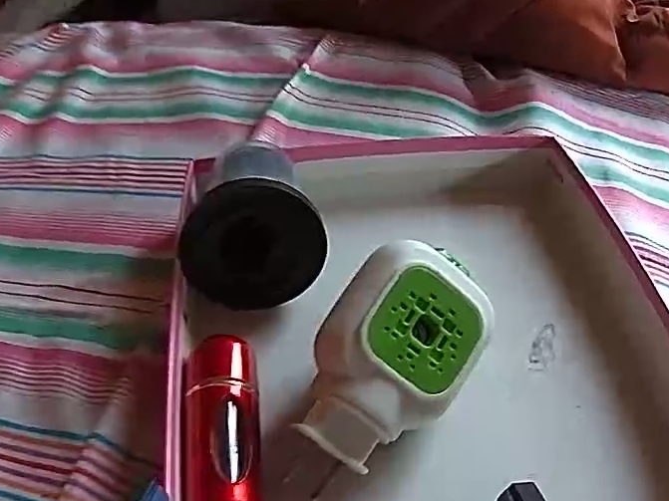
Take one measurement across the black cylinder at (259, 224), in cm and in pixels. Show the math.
True size ≈ 5.8 cm
Opposite edges: (180, 268), (308, 198)
Size in pixels = sqrt((308 - 180)^2 + (268 - 198)^2) = 146 px
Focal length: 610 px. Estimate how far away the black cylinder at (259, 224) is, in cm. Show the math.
Depth = focal length * true size / size in pixels = 610 * 5.8 / 146 = 24.2 cm
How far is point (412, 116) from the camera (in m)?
0.36
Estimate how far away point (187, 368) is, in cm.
21.3
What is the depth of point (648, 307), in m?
0.23
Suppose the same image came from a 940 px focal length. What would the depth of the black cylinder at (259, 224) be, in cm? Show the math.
Depth = focal length * true size / size in pixels = 940 * 5.8 / 146 = 37.3 cm
